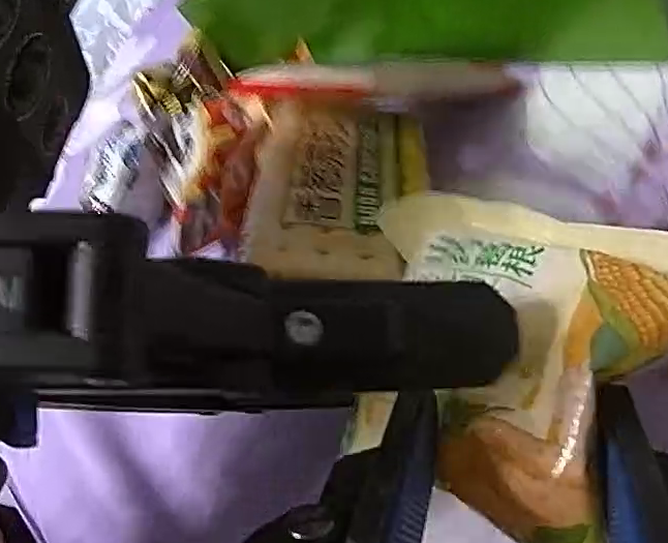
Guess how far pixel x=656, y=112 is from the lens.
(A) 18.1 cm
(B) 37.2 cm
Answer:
A
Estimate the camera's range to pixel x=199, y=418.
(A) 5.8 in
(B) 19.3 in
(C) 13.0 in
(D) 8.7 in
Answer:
D
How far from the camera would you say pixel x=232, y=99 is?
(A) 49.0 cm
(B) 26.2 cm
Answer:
B
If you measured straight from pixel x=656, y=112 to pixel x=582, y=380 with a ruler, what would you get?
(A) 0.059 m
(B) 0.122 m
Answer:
B
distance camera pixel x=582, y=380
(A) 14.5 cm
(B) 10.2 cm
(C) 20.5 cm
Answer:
B
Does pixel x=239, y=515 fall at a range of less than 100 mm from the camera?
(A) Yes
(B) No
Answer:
B
